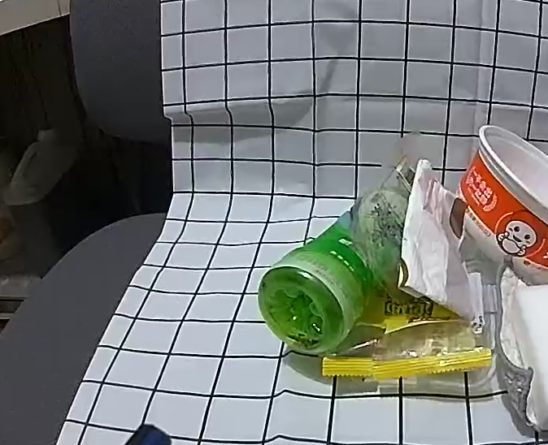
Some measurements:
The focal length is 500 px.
Depth reading at pixel (284, 109)? Tell me briefly.
Answer: Estimated at 541 mm.
From the camera, how far is the green plastic bottle at pixel (313, 287)? Tell me briefly.
Answer: Estimated at 316 mm.
Which has more distance from the camera: the orange paper bowl at pixel (529, 207) or the grid-patterned cloth at pixel (294, 53)? Answer in a sentence.
Answer: The grid-patterned cloth sits farther back.
distance from camera to the white wrapper at pixel (436, 248)? Tell me briefly.
Answer: Around 368 mm.
Could you estimate how far pixel (481, 204) is from the camera? Tell me briefly.
Answer: 382 mm from the camera.
What is the distance between the camera and pixel (443, 315)? Tell me briefly.
Answer: 348 mm from the camera.
